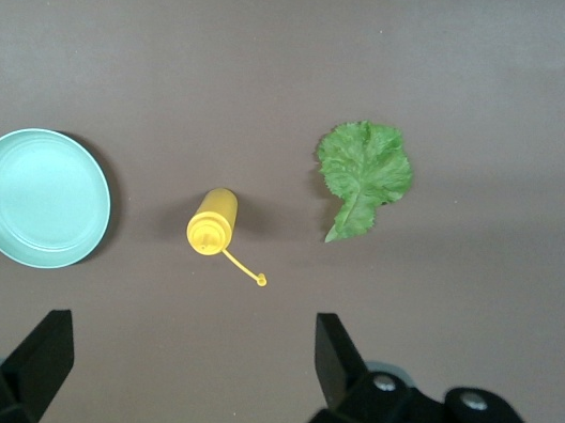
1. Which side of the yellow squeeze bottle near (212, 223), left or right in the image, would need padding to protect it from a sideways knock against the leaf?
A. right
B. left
A
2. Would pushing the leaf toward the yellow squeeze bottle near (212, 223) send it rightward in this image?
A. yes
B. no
B
